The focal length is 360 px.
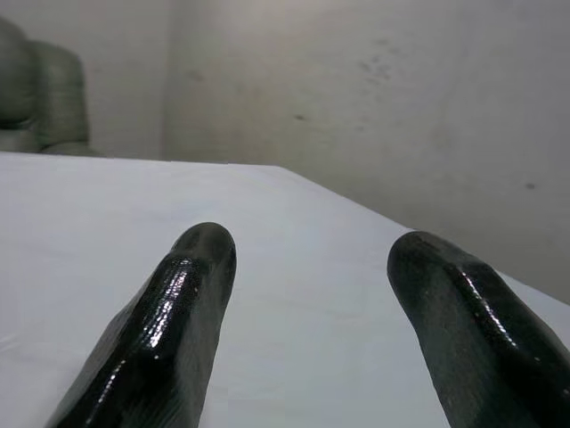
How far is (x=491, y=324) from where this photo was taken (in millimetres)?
63

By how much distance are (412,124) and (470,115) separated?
122 mm

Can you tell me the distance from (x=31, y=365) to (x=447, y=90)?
86.4 centimetres

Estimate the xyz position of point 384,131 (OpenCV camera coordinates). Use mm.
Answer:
(237, -199, 880)

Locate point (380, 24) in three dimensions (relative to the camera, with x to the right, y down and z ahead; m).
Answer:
(0.227, -0.456, 0.873)

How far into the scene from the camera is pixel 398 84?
33.60 inches

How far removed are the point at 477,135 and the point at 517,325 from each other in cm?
85.2

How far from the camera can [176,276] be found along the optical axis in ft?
0.227

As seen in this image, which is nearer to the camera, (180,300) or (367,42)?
(180,300)

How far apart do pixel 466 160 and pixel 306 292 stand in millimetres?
628

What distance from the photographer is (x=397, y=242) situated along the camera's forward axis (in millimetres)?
102

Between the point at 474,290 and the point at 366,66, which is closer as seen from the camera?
the point at 474,290

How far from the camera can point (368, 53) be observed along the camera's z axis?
89.8 centimetres

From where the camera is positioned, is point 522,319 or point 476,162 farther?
point 476,162

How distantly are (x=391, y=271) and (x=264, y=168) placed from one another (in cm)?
71.7

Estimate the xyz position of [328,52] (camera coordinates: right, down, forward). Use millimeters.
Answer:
(114, -440, 989)

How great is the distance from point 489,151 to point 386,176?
0.225 meters

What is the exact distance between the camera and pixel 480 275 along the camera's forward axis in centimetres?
7.2

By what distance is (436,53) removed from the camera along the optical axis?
0.813 metres

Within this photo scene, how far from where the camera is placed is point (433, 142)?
0.822 metres

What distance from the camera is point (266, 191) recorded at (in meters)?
0.763
